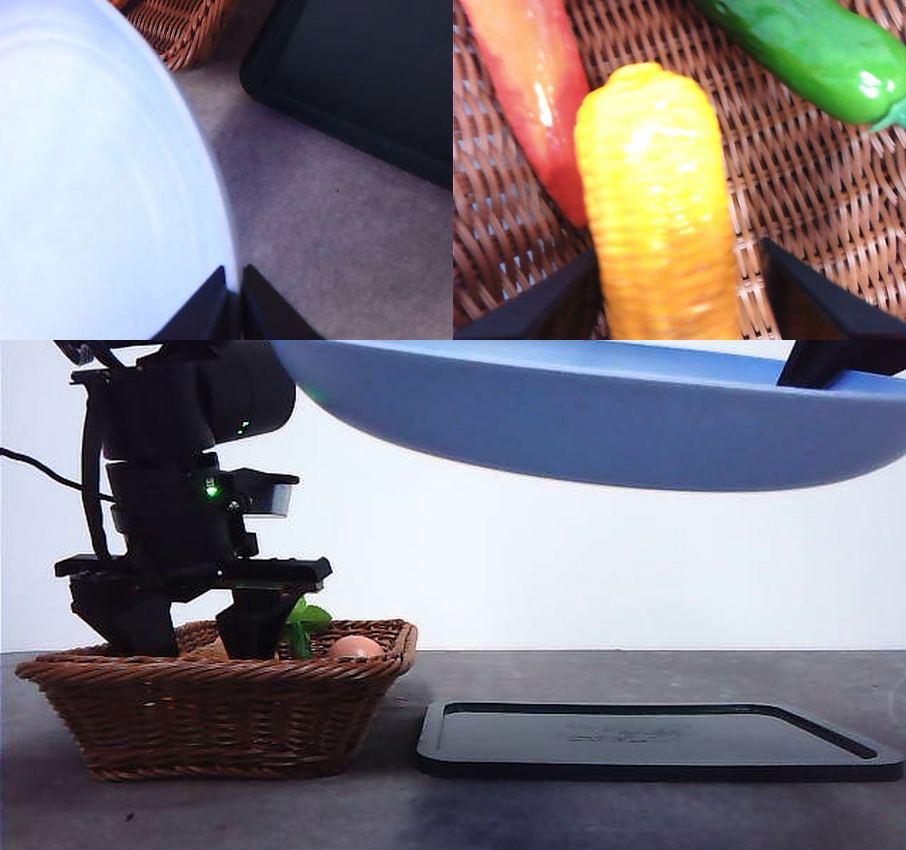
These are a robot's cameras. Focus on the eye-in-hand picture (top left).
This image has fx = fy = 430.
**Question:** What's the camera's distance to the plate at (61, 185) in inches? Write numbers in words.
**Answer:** seven inches

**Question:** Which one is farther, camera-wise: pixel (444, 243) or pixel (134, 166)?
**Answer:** pixel (444, 243)

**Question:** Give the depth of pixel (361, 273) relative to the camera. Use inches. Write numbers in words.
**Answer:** eleven inches

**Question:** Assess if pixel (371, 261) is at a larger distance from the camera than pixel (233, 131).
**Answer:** no

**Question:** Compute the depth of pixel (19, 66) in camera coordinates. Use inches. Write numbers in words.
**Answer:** seven inches

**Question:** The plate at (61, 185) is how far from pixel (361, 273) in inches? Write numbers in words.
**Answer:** seven inches

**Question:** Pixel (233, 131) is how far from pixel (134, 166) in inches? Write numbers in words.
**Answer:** seven inches

